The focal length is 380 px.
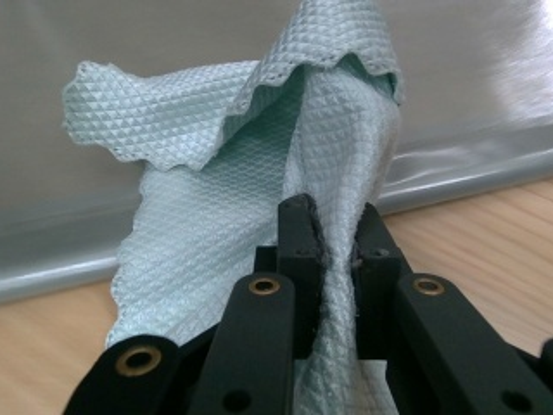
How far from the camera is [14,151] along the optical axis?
0.472 feet

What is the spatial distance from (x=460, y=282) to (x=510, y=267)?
1.7 centimetres

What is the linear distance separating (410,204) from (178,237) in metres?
0.076

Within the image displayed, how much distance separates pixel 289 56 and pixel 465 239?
0.258ft

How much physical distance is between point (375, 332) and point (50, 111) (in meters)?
0.151

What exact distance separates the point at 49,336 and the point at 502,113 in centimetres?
17.3

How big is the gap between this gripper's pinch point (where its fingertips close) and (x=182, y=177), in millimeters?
44

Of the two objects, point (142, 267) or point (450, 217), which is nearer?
point (142, 267)

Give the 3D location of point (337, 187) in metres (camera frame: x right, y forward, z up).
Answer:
(0.014, 0.083, 0.004)

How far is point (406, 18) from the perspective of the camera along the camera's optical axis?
179mm

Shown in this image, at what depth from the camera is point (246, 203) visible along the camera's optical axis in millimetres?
103

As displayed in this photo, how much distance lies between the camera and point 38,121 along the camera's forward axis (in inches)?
5.98

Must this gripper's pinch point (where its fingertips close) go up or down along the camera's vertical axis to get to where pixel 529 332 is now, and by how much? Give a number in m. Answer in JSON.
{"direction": "down", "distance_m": 0.028}

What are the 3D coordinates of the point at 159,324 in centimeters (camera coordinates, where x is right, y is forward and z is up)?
(-2.7, 8.9, -2.7)

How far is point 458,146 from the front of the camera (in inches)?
5.35

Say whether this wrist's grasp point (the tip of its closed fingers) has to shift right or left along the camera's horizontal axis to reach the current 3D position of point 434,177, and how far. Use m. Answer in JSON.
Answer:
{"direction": "right", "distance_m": 0.041}

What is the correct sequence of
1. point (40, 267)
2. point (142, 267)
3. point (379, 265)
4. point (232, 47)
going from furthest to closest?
point (232, 47), point (40, 267), point (142, 267), point (379, 265)

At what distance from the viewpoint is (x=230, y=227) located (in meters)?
0.100

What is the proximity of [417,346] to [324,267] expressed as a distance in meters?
0.025

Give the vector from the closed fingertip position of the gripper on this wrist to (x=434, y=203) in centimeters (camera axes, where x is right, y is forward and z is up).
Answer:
(4.0, 1.5, 0.8)

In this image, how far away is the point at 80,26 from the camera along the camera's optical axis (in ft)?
0.606

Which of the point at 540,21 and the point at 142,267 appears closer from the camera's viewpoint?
the point at 142,267

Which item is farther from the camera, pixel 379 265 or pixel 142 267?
pixel 142 267

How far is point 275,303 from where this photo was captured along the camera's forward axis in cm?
6.4

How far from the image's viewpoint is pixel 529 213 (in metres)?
0.120

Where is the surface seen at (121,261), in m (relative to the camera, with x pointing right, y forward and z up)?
(-0.040, 0.099, -0.014)

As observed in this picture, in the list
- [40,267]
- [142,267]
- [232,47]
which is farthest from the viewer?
[232,47]
